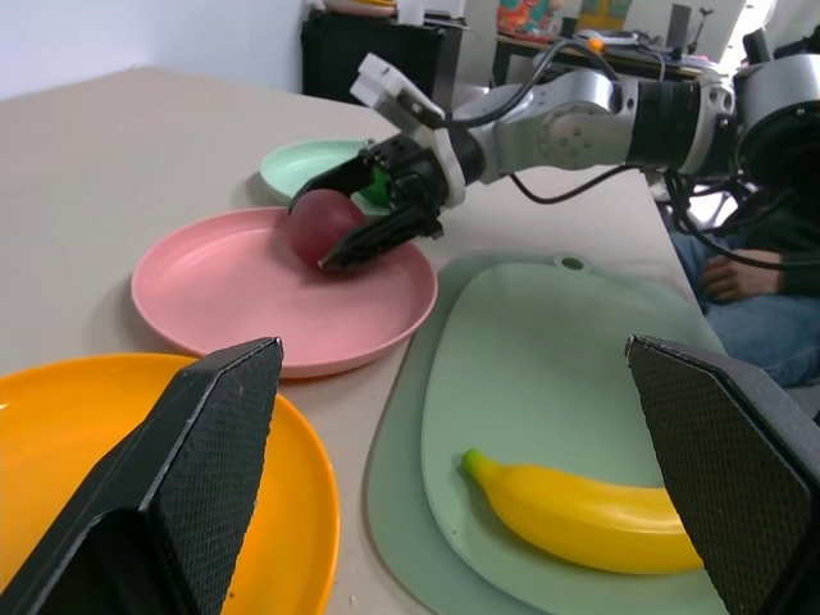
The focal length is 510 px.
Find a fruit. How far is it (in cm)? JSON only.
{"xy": [323, 217], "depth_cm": 35.0}
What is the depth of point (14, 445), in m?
0.225
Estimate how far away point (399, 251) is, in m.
0.380
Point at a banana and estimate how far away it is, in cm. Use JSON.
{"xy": [602, 525], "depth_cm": 19.5}
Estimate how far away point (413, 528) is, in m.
0.212
